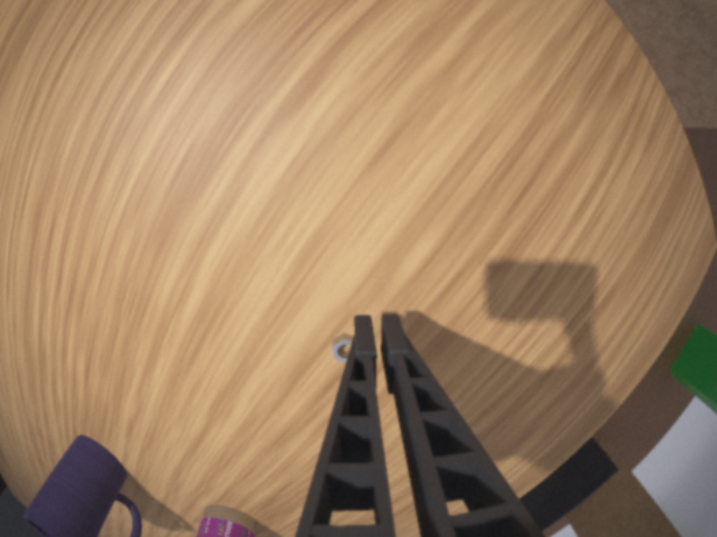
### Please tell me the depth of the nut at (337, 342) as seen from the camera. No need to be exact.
Depth: 0.15m.

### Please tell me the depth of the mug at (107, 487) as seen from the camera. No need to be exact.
Depth: 0.15m.

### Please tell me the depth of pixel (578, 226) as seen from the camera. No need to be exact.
Depth: 0.14m.

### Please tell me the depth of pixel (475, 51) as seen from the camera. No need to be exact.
Depth: 0.11m.

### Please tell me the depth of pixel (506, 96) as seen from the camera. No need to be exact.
Depth: 0.12m.

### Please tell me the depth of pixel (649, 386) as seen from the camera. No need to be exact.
Depth: 1.51m.

